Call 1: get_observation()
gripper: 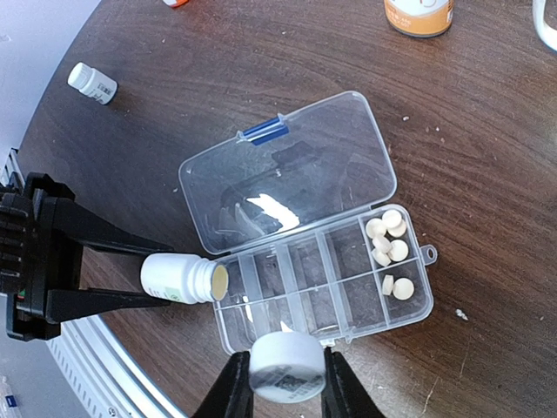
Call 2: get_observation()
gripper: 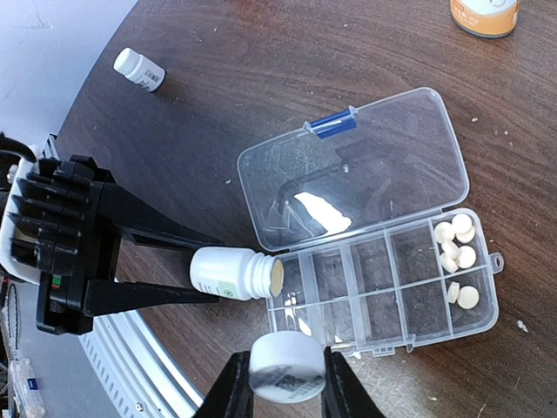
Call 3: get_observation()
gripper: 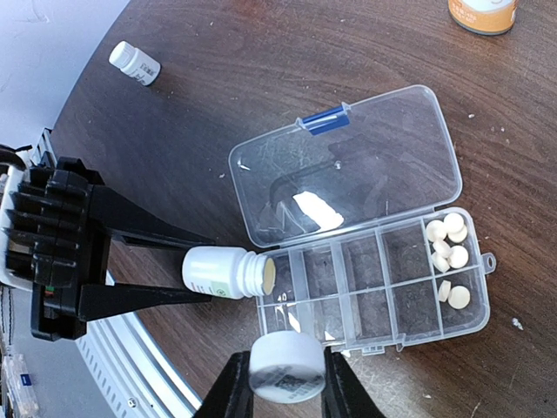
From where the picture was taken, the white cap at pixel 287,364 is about 7 cm away.
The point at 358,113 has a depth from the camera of 18 cm.
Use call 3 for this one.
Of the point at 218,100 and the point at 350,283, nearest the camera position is the point at 350,283.
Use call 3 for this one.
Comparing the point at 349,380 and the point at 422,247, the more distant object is the point at 422,247.
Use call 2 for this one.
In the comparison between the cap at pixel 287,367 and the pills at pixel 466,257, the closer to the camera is the cap.
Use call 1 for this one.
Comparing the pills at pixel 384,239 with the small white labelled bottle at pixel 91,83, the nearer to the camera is the pills.
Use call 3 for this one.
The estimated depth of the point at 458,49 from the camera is 16 cm.
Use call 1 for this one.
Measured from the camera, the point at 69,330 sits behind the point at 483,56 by 10 cm.
